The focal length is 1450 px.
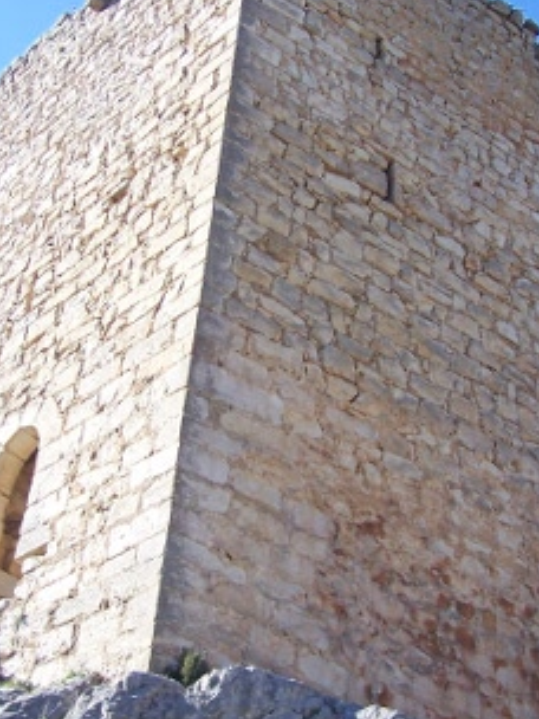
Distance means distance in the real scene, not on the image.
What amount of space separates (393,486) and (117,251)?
2.19 m

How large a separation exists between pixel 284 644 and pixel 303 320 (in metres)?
1.91

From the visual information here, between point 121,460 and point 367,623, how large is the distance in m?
1.46

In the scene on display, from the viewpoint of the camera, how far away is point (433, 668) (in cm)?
724

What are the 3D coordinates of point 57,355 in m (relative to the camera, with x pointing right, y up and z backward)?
(-1.23, 0.02, -8.42)

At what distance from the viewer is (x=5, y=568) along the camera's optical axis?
8.22 meters

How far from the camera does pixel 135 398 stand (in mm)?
7376

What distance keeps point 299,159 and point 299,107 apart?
1.46ft

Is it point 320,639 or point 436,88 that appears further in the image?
point 436,88

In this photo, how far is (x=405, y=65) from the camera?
9.87 m

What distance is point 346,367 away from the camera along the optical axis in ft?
25.8

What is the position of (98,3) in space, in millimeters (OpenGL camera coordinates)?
(-1279, 2654, -10842)

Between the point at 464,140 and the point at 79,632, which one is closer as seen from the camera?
the point at 79,632

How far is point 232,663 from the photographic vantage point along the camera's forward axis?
21.0 ft

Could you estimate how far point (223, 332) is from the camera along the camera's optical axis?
736 cm

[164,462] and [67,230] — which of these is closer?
[164,462]

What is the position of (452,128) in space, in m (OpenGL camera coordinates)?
(1.24, 1.56, -9.84)

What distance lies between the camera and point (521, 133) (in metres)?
10.5

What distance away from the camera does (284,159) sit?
8.40 metres

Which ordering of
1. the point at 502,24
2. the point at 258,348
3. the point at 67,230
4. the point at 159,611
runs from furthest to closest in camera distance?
1. the point at 502,24
2. the point at 67,230
3. the point at 258,348
4. the point at 159,611

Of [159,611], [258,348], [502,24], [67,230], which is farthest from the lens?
[502,24]

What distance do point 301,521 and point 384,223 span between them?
2399 mm

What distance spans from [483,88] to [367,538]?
4325 millimetres
